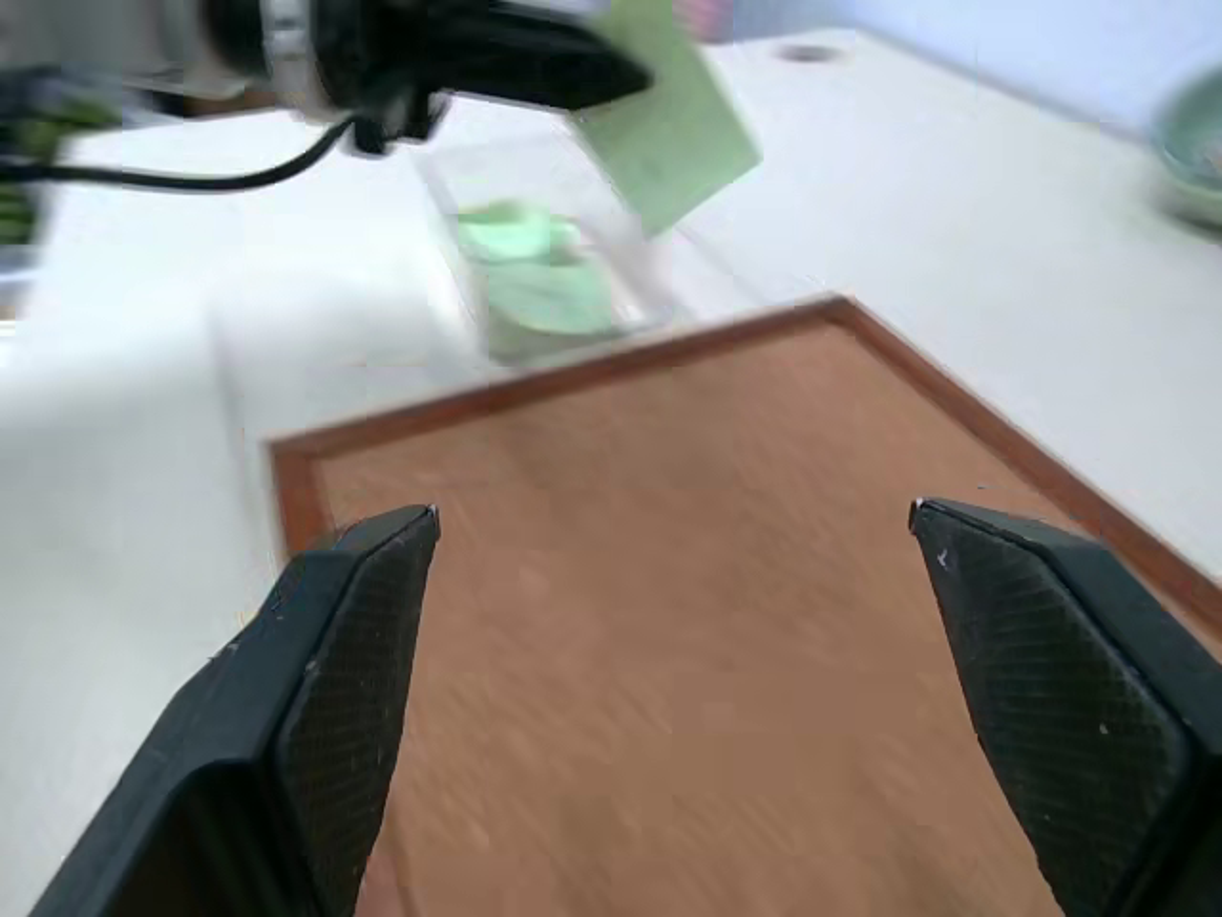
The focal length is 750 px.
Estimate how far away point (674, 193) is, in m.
0.273
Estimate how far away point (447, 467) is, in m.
0.304
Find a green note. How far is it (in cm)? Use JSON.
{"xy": [673, 142], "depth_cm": 26.6}
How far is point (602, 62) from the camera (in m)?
0.241
